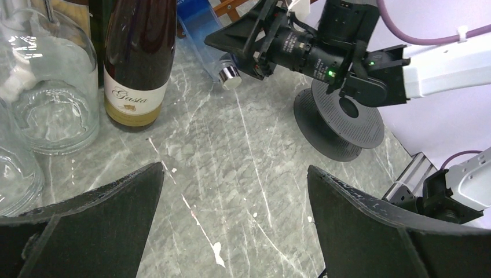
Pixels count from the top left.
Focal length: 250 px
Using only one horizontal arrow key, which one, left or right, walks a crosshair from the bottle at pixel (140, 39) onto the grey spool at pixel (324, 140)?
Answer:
right
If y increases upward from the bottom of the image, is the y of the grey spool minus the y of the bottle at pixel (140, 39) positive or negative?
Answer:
negative
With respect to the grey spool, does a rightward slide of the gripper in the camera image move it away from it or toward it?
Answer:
toward it
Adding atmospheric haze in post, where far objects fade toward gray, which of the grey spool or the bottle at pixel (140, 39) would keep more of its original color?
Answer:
the bottle
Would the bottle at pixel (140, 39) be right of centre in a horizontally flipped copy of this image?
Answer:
yes
